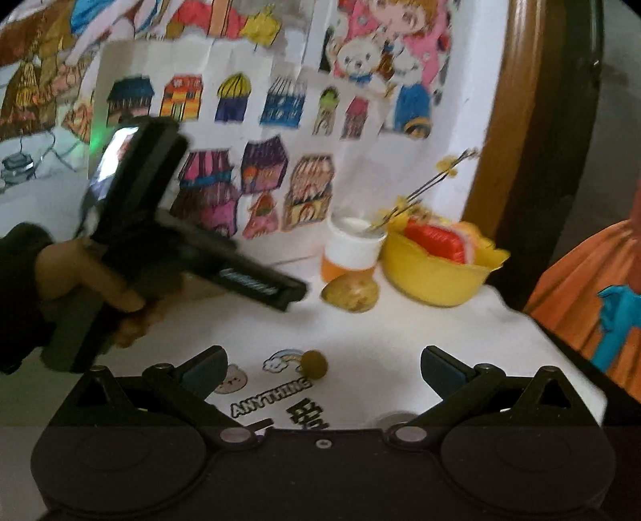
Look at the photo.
narrower than 1.3 cm, the small brown ball seen at (312, 360)? No.
How do the yellow bowl and the small brown ball seen at (312, 360) compare, which is closer to the camera? The small brown ball.
